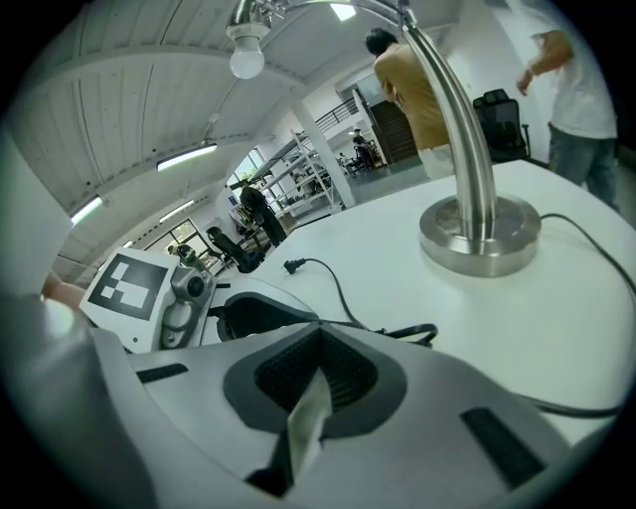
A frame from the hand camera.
Which lies at the greater depth: pixel (x=297, y=241) or pixel (x=283, y=311)? Format: JSON
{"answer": "pixel (x=297, y=241)"}

Say the depth of pixel (x=343, y=196). Report lengths in metres. Format: JSON
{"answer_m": 3.311}

What depth does the camera see pixel (x=349, y=259) at, in metres? Format: JSON
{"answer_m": 0.255}

What depth does the camera see pixel (x=352, y=280) at, in metres? Format: JSON
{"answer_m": 0.208}

